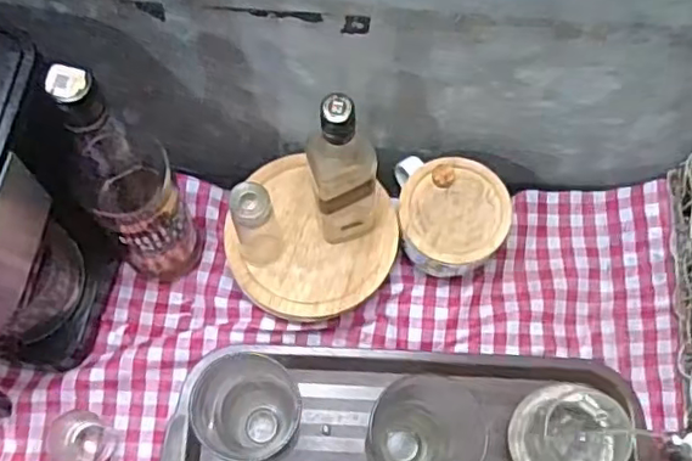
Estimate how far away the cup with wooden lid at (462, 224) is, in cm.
63.1
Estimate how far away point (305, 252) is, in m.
0.604
